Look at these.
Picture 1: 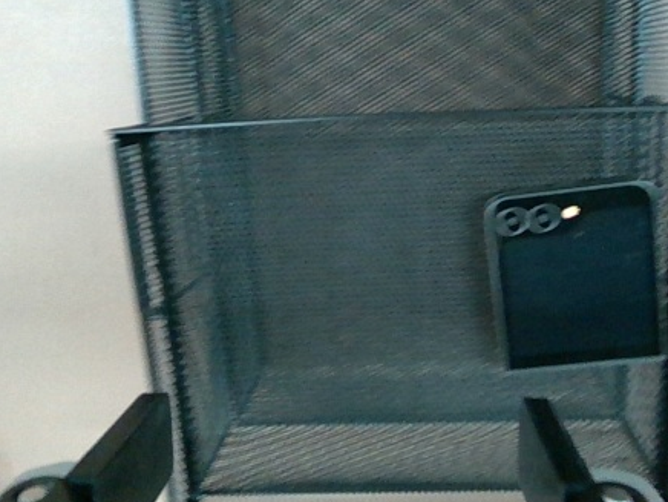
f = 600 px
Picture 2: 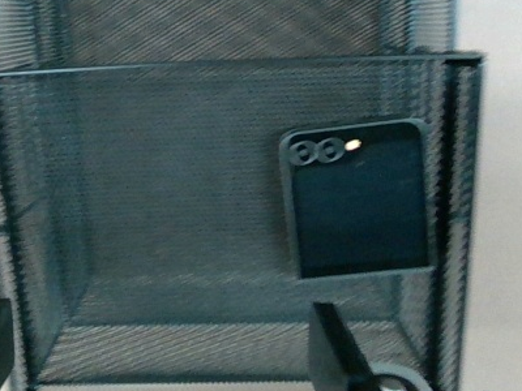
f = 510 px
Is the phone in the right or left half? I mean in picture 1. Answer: Right.
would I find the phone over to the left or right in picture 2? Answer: Right.
